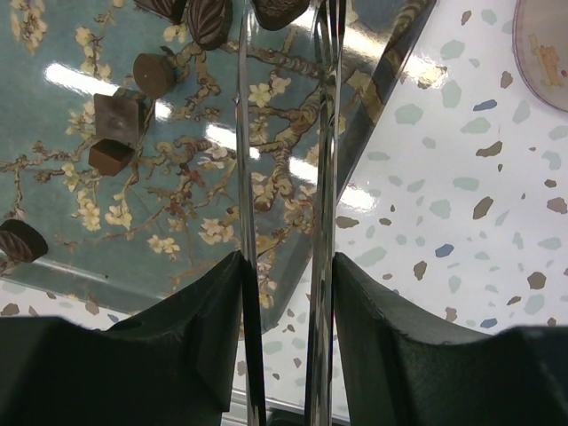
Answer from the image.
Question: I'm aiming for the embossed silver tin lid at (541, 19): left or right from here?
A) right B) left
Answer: A

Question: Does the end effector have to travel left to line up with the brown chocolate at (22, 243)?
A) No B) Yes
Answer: B

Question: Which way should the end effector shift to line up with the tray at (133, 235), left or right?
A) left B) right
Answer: A

